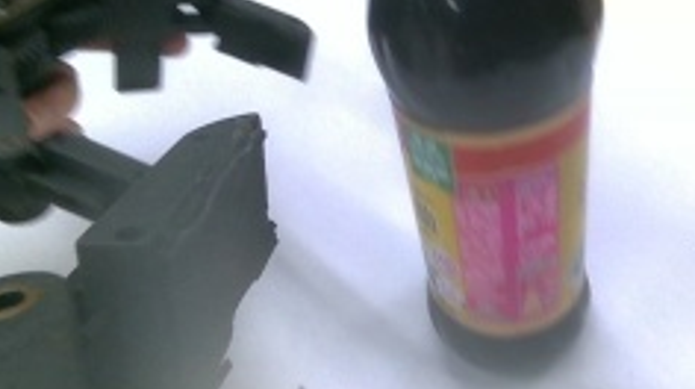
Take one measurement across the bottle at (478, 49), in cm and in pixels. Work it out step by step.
Actual size ≈ 5.9 cm
Edge pixels: (372, 50), (596, 48)
Size in pixels = √((596 − 372)² + (50 − 48)²) = 224 px
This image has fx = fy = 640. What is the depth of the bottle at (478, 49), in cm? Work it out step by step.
Depth = focal length × actual size / size in pixels = 640 × 5.9 / 224 = 16.9 cm
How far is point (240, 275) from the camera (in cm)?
8.3
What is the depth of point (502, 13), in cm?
15.3
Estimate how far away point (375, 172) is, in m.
0.353
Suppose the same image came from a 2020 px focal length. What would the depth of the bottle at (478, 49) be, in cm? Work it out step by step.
Depth = focal length × actual size / size in pixels = 2020 × 5.9 / 224 = 53.2 cm
